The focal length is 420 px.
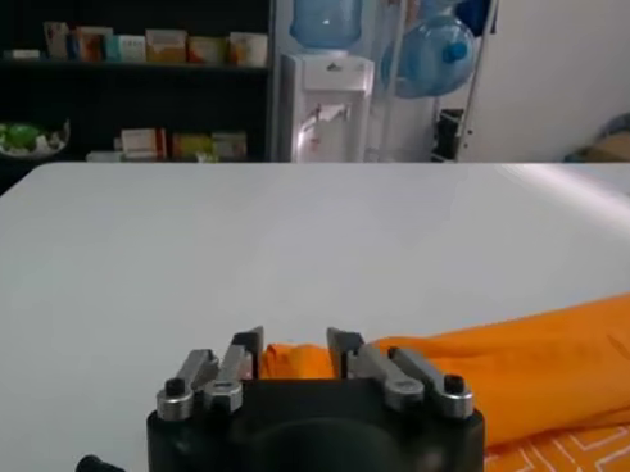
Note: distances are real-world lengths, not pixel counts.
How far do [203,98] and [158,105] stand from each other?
0.192m

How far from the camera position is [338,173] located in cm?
64.1

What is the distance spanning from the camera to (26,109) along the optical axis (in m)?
1.631

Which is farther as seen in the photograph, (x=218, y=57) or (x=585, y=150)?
(x=585, y=150)

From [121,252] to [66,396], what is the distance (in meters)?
0.178

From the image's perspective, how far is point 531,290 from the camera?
0.395 metres

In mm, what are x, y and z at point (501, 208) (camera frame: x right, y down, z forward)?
(238, -35, 567)

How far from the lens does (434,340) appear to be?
1.010 ft

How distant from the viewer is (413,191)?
1.958 feet

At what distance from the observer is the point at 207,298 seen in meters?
0.343

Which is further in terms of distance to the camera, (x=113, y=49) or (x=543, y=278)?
(x=113, y=49)

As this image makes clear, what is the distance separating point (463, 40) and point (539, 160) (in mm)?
1039

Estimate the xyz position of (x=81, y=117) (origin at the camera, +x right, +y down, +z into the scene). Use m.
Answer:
(-0.975, -0.495, 1.687)

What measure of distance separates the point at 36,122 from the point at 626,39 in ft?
8.688

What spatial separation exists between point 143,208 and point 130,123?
145.0cm

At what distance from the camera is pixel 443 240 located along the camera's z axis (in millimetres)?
471

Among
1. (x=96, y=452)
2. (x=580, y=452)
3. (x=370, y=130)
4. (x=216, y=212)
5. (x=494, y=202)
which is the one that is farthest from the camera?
(x=370, y=130)

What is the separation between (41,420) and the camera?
0.741 ft

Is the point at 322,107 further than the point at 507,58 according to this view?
No

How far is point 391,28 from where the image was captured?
5.269ft

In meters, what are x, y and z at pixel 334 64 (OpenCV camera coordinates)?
(0.064, -0.592, 1.485)

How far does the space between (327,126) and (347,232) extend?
3.949 feet

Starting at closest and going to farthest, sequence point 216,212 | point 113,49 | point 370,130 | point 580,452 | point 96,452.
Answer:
point 96,452
point 580,452
point 216,212
point 113,49
point 370,130
